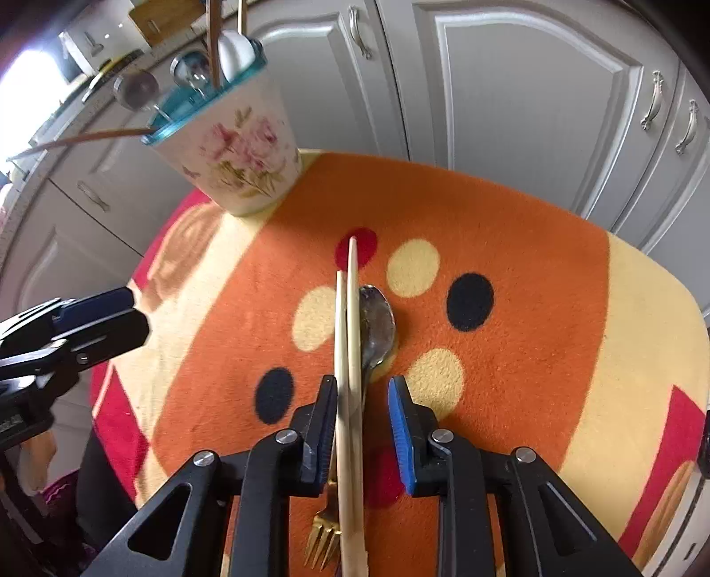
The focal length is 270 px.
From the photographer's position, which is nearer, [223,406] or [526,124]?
[223,406]

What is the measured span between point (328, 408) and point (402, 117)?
20.62 inches

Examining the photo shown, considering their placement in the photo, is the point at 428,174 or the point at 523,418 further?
the point at 428,174

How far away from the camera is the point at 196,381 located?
0.17 meters

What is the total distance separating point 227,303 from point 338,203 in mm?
114

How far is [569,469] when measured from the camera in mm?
95

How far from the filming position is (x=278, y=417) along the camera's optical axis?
0.15m

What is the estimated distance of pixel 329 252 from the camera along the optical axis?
7.19 inches

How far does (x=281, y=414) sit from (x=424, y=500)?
93 millimetres

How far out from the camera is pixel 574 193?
33.4cm

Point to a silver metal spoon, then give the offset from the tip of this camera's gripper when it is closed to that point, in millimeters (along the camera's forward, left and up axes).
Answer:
(377, 329), offset (18, -10, 29)

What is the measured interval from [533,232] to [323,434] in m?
0.17

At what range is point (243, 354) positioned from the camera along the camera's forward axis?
170 millimetres

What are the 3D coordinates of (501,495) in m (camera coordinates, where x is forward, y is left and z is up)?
(0.059, -0.042, -0.052)

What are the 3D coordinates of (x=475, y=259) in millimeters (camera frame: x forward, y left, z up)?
(154, -72, 34)

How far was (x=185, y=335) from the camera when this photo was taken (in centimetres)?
19.1

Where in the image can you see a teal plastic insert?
[177,105]

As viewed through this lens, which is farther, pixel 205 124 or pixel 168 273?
pixel 168 273

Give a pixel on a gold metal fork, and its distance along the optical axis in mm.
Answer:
(324,537), 113 mm

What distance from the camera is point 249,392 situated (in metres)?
0.16
